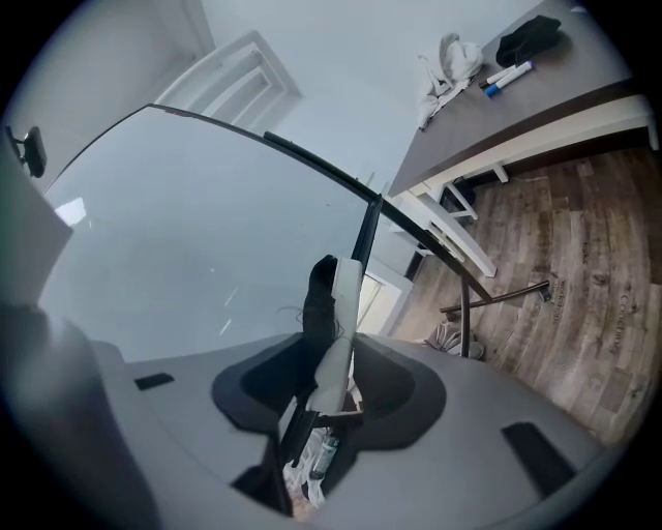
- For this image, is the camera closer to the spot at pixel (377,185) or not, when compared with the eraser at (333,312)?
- no
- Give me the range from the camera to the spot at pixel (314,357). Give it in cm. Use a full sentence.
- The spot at pixel (314,357) appears at a camera distance of 9.6cm.
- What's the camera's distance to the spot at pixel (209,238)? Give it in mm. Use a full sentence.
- Relative to the camera, the spot at pixel (209,238) sits at a depth of 199mm.
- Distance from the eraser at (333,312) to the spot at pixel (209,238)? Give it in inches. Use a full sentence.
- The spot at pixel (209,238) and the eraser at (333,312) sit about 8.7in from each other.
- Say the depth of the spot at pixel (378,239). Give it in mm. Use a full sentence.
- From the viewpoint of this photo, the spot at pixel (378,239) is 1100mm away.
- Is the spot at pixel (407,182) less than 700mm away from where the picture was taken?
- yes
